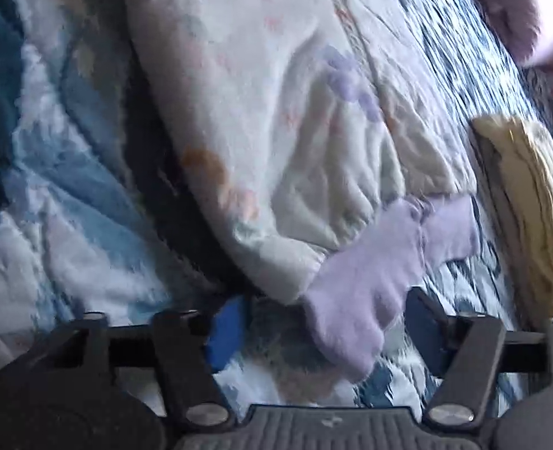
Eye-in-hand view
From this vantage point, how far off is the lilac cuff at [378, 271]?
A: 4.0 in B: 7.6 in

B: 7.6 in

From this vantage point, how far off is the surface at [471, 270]?
A: 2.9 in B: 6.0 in C: 12.4 in

C: 12.4 in

From this vantage point, how far off is the surface at [528, 308]?
A: 27.3 in B: 16.0 in

B: 16.0 in

From this vantage point, how far off is the surface at [515, 70]?
A: 43.0 in B: 6.7 in C: 23.1 in D: 12.4 in

A: 43.0 in

From this vantage point, how far off is the surface at [272, 103]?
A: 2.1 in B: 3.8 in C: 6.9 in D: 12.3 in

C: 6.9 in

From this vantage point, how far off is the surface at [174, 231]?
A: 3.0 in B: 5.7 in

B: 5.7 in

Depth-wise, the surface at [22, 236] or the surface at [490, 176]: which comes first?
A: the surface at [490, 176] B: the surface at [22, 236]

B: the surface at [22, 236]

